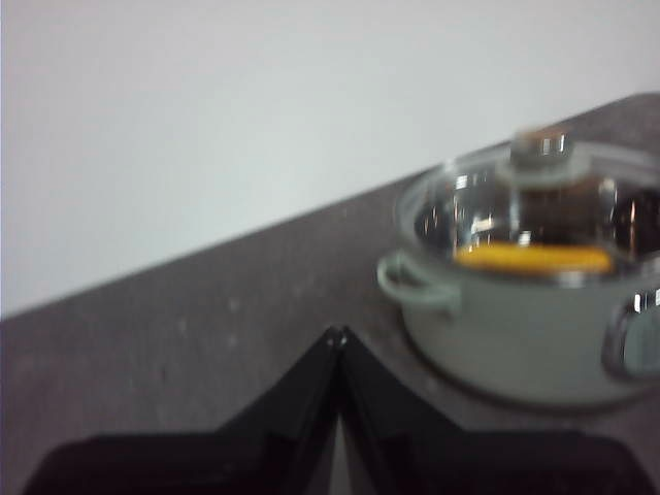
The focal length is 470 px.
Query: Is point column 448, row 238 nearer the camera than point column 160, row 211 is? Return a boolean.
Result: true
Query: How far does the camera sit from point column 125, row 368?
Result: about 52.9 cm
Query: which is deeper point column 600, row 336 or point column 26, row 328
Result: point column 26, row 328
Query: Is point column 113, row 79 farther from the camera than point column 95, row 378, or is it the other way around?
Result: point column 113, row 79
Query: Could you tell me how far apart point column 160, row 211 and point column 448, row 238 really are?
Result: about 45.5 cm
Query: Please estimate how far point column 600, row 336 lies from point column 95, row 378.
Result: about 50.0 cm
